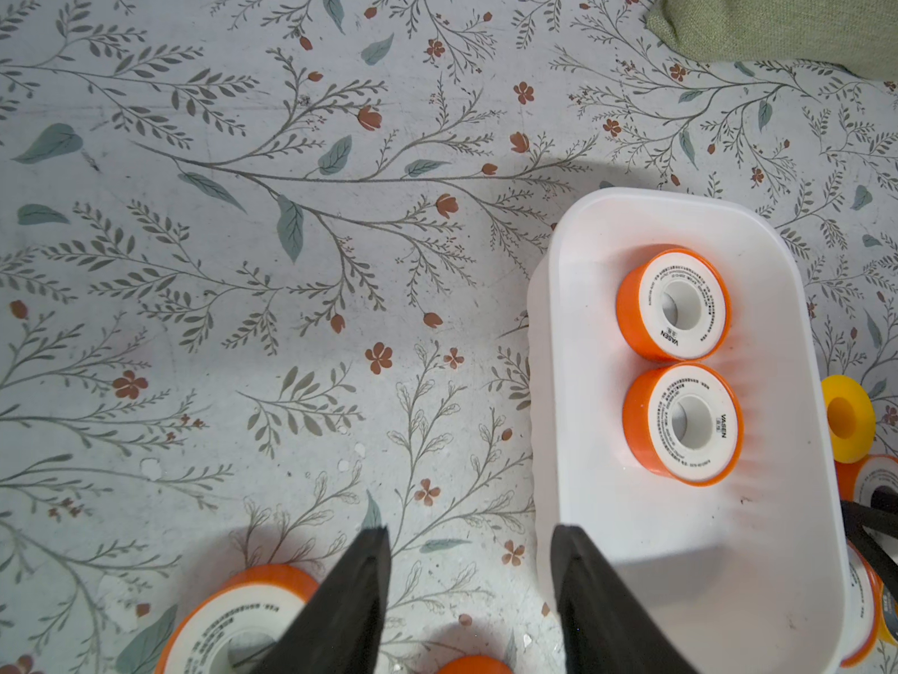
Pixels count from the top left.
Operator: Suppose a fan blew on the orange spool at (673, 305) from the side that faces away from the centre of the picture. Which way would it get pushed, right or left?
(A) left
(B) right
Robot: (A)
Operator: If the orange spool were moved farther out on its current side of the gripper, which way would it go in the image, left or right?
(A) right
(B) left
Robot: (A)
